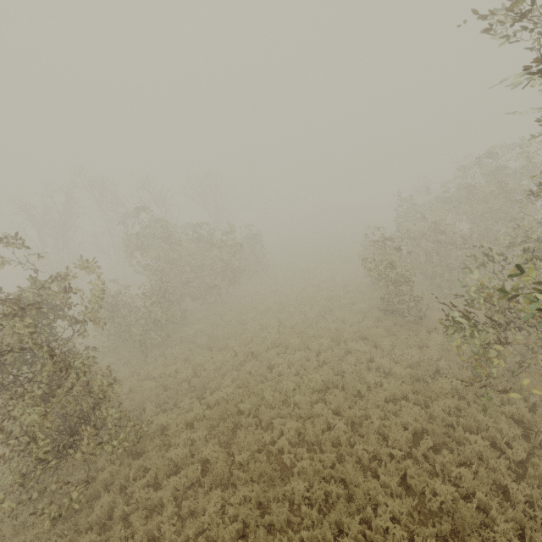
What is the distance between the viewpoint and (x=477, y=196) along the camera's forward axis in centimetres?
1569

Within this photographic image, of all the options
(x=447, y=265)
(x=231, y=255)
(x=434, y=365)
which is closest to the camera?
(x=434, y=365)

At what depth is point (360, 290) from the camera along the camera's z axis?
1777cm

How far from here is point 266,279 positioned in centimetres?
2366

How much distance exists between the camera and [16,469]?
9219mm

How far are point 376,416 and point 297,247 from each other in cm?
2609

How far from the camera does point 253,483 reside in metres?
7.37

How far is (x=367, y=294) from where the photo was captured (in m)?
17.2

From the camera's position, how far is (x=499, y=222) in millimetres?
15758

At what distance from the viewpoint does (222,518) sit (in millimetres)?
6977

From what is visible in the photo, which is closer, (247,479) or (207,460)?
(247,479)

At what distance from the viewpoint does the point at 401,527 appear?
20.4 feet

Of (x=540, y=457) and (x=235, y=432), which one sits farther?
(x=235, y=432)

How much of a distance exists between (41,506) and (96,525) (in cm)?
153

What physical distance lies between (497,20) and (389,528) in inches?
388

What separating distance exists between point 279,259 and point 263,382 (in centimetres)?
1792

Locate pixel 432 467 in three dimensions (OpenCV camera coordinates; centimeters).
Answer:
(435, 529, 731)

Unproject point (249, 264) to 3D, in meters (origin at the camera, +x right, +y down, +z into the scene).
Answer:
(-1.91, -0.56, 23.92)

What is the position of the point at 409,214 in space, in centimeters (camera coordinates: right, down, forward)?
(1052, -428, 2059)

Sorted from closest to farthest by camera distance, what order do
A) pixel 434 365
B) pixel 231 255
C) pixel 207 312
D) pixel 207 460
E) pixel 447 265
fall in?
pixel 207 460, pixel 434 365, pixel 447 265, pixel 231 255, pixel 207 312

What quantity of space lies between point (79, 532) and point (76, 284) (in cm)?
2395

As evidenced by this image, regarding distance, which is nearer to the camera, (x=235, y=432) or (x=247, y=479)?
(x=247, y=479)
